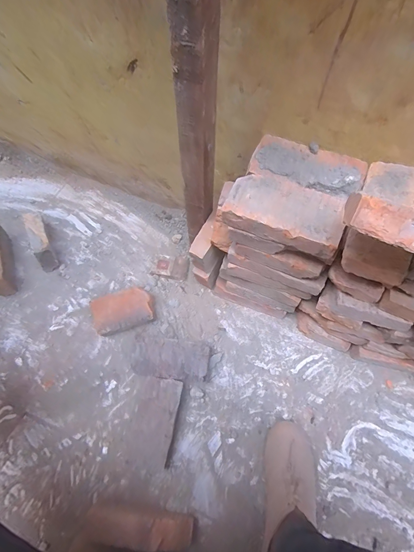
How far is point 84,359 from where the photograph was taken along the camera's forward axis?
76.1cm

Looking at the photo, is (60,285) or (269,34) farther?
(60,285)

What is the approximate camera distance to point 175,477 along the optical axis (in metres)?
0.645

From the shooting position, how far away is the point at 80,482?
0.646m

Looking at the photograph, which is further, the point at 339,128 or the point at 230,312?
the point at 230,312

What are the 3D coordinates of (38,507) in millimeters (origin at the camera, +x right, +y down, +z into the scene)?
(-342, 470, 639)

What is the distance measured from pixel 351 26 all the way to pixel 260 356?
24.31 inches

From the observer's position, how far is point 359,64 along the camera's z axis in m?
0.422

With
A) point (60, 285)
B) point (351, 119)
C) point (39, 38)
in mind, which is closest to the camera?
point (351, 119)

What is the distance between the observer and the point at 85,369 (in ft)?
2.462

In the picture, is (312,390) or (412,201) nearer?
(412,201)

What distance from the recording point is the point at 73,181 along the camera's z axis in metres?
1.006

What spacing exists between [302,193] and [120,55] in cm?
41.3

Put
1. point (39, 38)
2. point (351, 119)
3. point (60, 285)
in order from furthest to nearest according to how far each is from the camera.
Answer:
point (60, 285)
point (39, 38)
point (351, 119)

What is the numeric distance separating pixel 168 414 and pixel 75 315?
353 mm

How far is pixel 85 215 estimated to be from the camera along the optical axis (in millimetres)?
965

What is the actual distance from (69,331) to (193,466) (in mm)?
430

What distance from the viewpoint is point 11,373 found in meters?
0.754

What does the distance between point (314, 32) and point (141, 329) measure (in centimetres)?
65.6

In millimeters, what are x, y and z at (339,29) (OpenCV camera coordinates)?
(168, -312, 399)

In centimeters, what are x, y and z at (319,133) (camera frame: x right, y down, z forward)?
(18.8, -23.7, 52.4)

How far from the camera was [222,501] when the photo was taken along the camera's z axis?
63.1 cm

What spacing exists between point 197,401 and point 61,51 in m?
0.776
